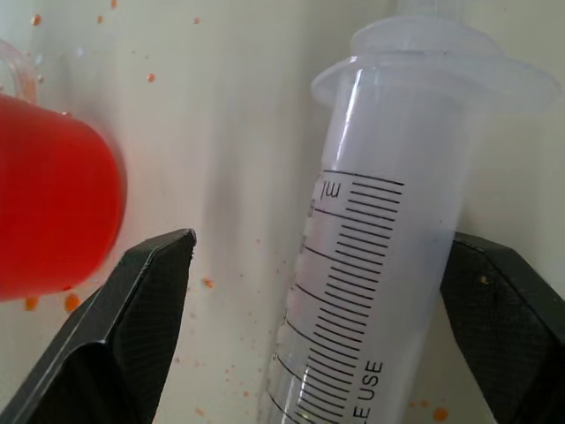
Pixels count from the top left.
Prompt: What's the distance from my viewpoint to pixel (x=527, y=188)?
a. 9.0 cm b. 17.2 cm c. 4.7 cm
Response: a.

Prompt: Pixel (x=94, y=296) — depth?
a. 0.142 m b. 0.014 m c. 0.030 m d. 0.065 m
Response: d.

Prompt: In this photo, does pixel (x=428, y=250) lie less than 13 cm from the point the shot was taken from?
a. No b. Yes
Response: b.

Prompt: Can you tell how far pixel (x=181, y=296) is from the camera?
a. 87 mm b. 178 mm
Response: a.

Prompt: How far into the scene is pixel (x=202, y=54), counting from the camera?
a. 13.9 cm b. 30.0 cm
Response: a.

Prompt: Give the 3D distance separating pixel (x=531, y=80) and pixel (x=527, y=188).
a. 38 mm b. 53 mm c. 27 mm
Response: c.

